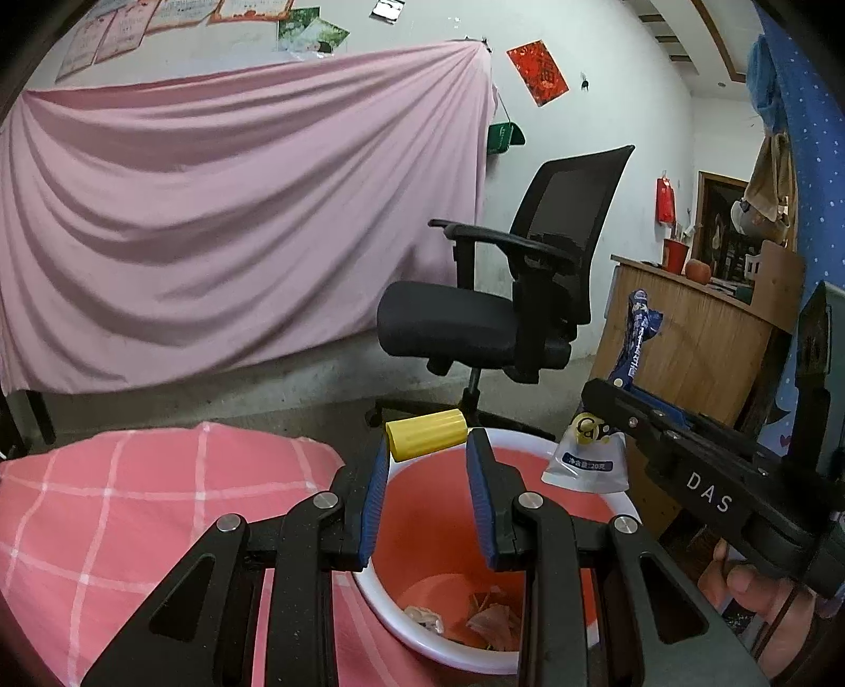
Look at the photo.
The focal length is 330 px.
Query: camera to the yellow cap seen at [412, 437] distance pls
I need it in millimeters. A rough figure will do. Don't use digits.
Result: One hundred twelve millimetres
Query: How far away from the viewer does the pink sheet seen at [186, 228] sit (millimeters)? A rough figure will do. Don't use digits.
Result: Six hundred sixty-three millimetres
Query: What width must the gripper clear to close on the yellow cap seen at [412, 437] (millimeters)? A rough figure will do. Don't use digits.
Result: Fourteen millimetres
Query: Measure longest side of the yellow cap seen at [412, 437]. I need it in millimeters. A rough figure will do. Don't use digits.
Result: Twenty-nine millimetres
